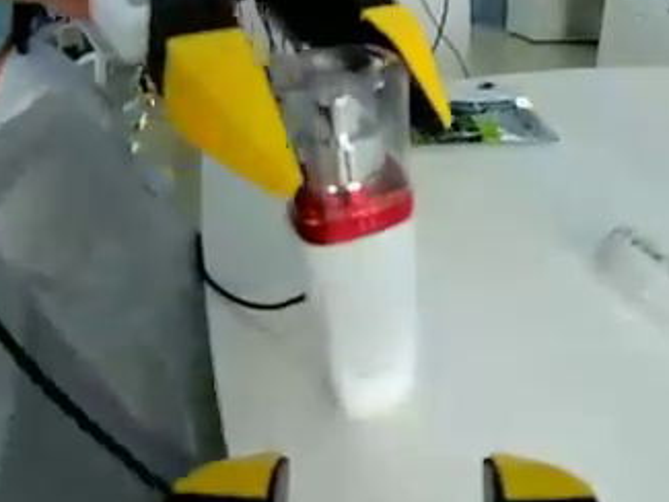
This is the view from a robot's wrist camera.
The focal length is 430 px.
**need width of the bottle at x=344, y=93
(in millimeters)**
about 37 mm

